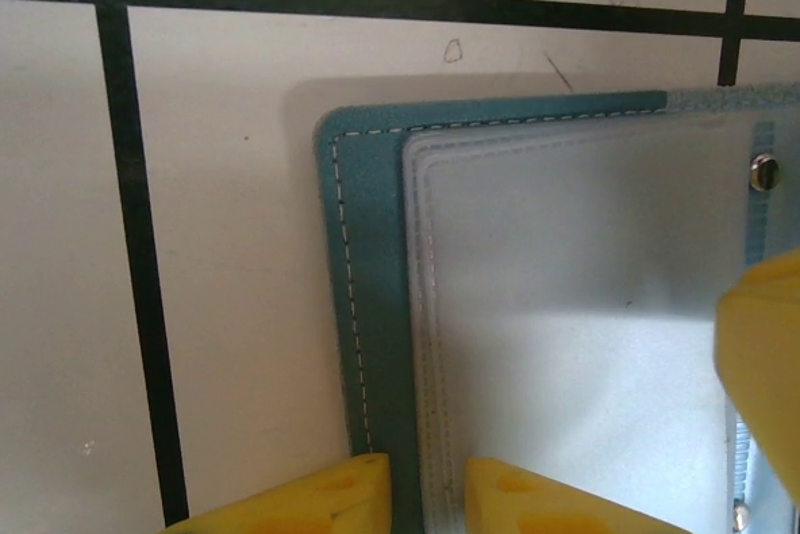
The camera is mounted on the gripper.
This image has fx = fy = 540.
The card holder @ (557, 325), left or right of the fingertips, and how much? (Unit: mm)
right 23

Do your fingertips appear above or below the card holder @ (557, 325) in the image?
below

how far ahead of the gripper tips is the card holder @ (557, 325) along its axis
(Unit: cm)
1.2

